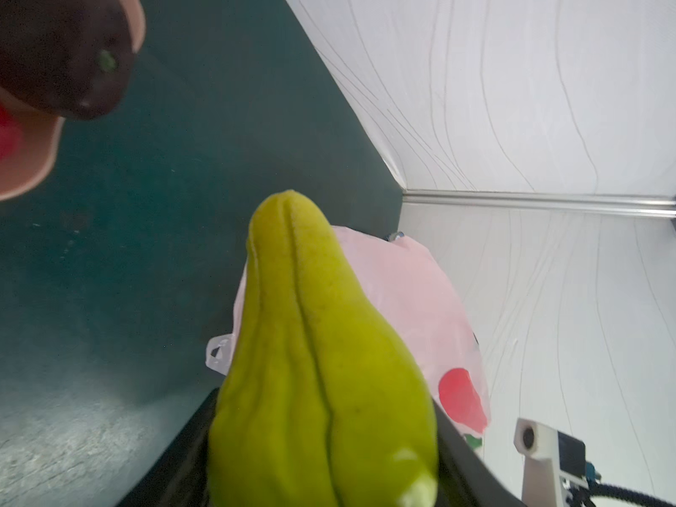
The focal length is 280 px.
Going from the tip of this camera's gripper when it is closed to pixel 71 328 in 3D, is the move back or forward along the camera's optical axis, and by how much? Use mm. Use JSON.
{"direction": "forward", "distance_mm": 90}

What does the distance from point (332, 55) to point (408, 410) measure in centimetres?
45.5

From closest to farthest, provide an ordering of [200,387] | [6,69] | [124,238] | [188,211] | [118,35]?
[6,69] → [118,35] → [124,238] → [188,211] → [200,387]

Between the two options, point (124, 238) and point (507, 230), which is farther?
point (507, 230)

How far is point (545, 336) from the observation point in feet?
2.22

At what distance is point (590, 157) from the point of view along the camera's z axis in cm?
54.0

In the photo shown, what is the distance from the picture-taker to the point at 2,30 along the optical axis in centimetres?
8.5

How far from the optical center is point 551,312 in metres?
0.68

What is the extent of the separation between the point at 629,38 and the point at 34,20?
1.639 ft

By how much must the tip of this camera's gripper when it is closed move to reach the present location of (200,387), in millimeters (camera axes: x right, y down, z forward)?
(-136, 83, 194)

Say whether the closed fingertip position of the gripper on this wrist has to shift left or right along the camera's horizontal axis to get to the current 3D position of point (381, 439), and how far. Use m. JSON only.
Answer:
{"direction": "right", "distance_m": 0.018}

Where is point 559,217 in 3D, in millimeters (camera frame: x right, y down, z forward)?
(500, -78, 694)

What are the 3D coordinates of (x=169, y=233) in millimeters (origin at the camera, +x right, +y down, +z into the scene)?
(-151, -17, 239)

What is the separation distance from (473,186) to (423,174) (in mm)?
124

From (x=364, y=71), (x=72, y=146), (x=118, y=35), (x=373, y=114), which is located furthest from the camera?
(x=373, y=114)

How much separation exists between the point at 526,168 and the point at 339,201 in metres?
0.40

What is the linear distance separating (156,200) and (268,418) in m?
0.23

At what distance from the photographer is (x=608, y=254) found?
2.148 ft

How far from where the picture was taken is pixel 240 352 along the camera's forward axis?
0.240 feet

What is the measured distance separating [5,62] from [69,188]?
4.17 inches

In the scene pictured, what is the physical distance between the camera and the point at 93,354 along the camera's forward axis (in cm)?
19.9

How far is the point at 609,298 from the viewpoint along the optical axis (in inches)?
25.41

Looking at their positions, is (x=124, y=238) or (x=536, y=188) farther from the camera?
(x=536, y=188)

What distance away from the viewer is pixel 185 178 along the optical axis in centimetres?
24.6

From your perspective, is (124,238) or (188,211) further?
(188,211)

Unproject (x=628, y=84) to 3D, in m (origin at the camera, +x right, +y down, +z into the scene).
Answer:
(0.360, -0.198, 0.385)

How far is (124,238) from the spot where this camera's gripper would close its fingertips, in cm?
20.3
